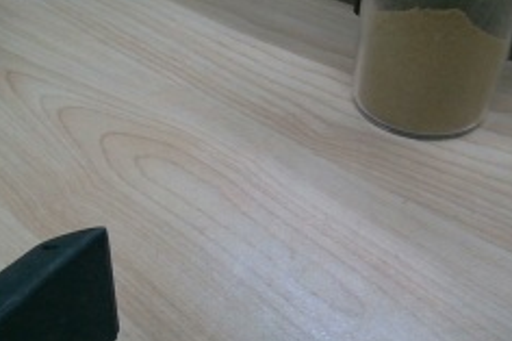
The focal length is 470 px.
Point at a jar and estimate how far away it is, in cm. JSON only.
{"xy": [445, 48], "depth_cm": 13.9}
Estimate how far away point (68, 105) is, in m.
0.17
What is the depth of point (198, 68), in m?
0.19
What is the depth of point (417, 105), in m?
0.15
